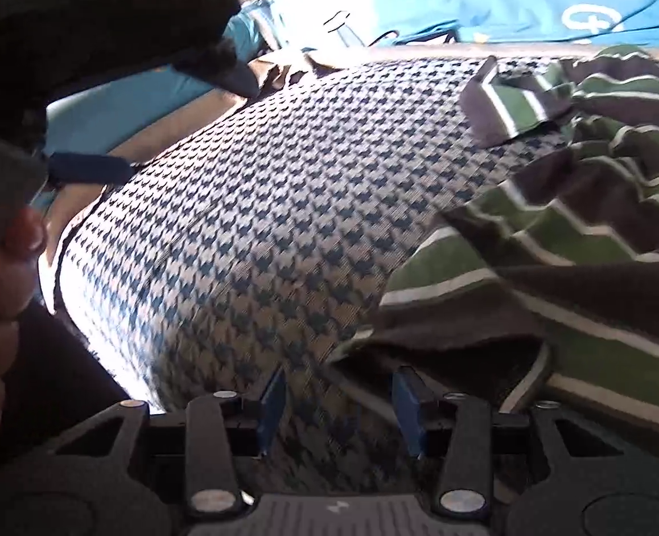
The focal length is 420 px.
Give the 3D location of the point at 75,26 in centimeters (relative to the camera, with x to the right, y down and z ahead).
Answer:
(-7.0, -6.7, 8.8)

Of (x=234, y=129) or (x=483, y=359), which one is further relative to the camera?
(x=234, y=129)

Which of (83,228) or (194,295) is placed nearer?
(194,295)

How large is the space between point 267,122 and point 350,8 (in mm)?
275

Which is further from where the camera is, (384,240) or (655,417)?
(384,240)

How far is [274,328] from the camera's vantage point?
0.240 meters

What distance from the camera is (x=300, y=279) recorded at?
0.262 meters

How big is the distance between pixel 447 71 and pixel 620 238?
365mm

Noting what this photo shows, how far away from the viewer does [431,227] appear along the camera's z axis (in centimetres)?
25.9

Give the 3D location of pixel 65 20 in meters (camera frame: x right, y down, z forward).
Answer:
(-0.073, -0.068, 0.085)

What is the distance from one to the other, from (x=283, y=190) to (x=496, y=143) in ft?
0.605

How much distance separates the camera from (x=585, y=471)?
0.056m

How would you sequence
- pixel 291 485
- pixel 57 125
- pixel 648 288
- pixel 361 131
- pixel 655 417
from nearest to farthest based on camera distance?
pixel 655 417 < pixel 648 288 < pixel 291 485 < pixel 361 131 < pixel 57 125

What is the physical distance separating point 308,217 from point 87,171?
0.541ft

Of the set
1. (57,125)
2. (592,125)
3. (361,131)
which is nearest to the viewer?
(592,125)

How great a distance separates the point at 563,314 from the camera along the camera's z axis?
16.1cm

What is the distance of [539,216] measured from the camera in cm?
21.5

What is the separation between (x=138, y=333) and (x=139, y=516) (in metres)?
0.288

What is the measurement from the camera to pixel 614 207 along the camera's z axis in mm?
197

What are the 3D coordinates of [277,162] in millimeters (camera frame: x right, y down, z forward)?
(-53, -107, 422)

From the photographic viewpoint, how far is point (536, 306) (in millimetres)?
167

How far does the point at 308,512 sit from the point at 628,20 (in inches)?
22.82

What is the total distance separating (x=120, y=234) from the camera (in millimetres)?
413
